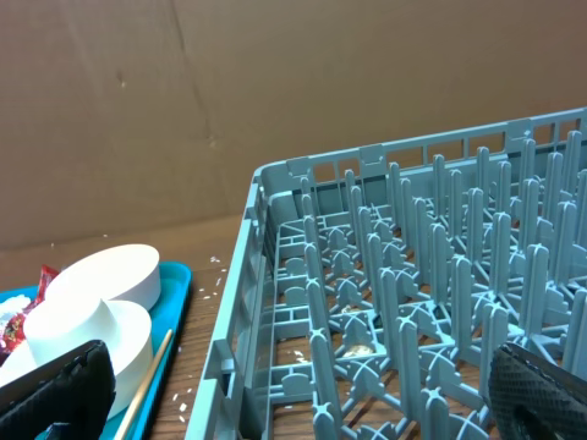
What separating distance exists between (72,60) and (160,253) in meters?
0.294

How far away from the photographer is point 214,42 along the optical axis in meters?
0.533

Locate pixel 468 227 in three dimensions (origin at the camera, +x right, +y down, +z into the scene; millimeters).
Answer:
(178, 8, 397)

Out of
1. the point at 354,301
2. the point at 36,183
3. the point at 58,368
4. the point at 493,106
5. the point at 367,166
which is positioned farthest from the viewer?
the point at 36,183

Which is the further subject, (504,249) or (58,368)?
(504,249)

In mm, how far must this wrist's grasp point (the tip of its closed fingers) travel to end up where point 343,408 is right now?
213

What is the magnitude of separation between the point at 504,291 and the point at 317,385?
0.647 feet

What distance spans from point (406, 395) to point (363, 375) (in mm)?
46

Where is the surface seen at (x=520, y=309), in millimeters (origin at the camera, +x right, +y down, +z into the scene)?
(176, 69, 302)

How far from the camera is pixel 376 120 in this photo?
57.2 centimetres

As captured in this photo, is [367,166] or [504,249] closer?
[504,249]

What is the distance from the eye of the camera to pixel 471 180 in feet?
1.595

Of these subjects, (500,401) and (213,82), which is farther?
(213,82)

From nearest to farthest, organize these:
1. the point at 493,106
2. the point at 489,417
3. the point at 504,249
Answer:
the point at 489,417 < the point at 504,249 < the point at 493,106

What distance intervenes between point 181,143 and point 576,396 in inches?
23.24

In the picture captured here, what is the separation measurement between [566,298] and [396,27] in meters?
0.383

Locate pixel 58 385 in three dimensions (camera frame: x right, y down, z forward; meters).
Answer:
(-0.045, 0.031, 0.075)

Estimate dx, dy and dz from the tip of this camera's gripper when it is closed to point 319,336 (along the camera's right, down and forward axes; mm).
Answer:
(15, 36, 145)

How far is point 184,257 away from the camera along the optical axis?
54.7cm

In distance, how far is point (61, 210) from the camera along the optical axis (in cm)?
65.3

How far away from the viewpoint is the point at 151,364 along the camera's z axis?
13.04 inches

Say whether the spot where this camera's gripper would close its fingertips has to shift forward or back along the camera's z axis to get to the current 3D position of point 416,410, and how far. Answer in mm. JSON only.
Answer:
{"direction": "forward", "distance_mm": 159}

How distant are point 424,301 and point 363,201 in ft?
0.582

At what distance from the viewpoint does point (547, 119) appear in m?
0.476

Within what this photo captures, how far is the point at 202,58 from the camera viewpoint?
542 millimetres

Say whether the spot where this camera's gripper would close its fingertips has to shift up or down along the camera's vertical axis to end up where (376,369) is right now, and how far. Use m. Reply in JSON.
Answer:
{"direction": "down", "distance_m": 0.080}

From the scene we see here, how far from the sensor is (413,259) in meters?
0.443
